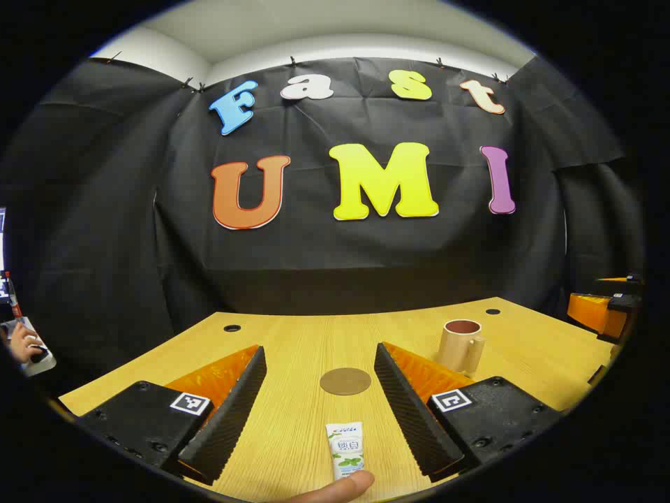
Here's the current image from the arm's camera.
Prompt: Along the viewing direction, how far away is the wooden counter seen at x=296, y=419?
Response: About 226 mm

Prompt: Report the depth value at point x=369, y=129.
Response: About 671 mm

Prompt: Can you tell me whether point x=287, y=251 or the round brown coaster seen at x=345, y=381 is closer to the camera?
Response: The round brown coaster seen at x=345, y=381

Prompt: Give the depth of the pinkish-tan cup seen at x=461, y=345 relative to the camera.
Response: About 295 mm

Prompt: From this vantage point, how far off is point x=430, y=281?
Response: About 676 mm

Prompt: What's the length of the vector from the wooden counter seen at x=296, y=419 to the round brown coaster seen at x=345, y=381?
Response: About 122 mm

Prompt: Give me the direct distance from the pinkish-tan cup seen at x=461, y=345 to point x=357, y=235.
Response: About 461 mm

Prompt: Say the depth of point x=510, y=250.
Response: About 655 mm

